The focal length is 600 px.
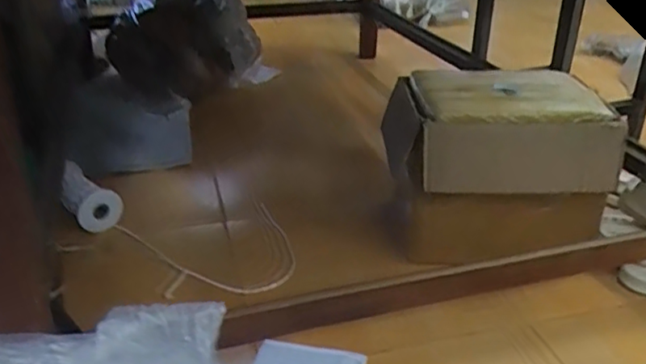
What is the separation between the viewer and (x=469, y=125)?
35.68 inches

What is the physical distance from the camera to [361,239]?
4.753 feet

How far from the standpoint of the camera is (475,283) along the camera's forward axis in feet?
2.334

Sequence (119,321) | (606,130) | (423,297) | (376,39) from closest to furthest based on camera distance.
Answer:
(119,321), (423,297), (606,130), (376,39)

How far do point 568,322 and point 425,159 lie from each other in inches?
12.95

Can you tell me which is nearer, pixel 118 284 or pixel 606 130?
pixel 606 130

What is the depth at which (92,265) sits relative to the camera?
998 mm

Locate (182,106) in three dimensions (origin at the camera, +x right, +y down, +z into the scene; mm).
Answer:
(-367, -198, 1563)

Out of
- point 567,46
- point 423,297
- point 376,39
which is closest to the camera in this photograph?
point 423,297

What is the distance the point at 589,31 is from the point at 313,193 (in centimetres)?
123.2

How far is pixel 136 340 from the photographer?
0.514m

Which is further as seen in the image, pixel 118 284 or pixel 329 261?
pixel 329 261

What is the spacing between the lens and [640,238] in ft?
2.492

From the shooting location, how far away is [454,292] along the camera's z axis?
707mm

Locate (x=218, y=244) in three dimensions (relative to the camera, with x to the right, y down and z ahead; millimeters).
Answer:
(-190, 114, 1086)

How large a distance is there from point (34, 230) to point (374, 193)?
2.974 ft

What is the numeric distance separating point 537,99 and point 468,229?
0.232 m

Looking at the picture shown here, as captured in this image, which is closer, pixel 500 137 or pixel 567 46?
pixel 500 137

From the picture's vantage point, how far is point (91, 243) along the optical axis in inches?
41.79

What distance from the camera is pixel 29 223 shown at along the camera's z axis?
67.9 centimetres

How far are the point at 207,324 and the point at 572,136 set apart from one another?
25.04 inches

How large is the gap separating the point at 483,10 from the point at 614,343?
2.676ft

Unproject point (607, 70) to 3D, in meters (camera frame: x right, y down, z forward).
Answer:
(0.895, -0.349, 1.879)
